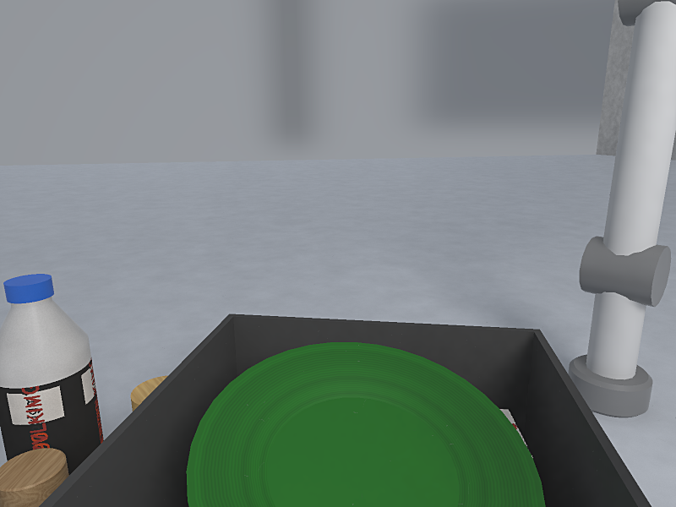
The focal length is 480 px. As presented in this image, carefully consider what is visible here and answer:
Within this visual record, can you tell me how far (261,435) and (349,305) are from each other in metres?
0.512

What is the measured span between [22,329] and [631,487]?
0.380 meters

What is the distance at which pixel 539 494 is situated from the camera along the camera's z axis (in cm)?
24.6

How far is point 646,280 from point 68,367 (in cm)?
48.5

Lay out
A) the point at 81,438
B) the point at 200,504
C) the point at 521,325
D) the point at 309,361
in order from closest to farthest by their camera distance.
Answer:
the point at 200,504 → the point at 309,361 → the point at 81,438 → the point at 521,325

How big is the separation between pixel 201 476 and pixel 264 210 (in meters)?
1.498

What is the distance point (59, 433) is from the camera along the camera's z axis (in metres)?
0.357

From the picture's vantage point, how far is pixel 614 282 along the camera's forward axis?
1.495 feet

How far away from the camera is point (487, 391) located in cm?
40.2

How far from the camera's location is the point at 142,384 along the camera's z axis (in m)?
0.371

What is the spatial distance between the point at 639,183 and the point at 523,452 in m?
0.293

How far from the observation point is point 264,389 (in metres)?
0.299

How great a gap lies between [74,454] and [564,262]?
95.2 centimetres

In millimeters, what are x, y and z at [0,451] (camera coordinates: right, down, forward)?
(-301, 177, 433)

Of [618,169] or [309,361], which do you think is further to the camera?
[618,169]

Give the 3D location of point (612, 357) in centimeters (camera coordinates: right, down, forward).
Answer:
(26.9, 10.2, 47.6)

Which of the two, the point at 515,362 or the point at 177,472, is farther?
the point at 515,362

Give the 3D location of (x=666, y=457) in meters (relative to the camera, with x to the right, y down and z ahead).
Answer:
(0.283, 0.176, 0.418)

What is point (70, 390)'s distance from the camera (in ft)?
1.175

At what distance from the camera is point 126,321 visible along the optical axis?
725 millimetres

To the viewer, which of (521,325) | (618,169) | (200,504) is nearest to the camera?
(200,504)

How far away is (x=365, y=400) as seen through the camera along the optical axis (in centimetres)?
31.1
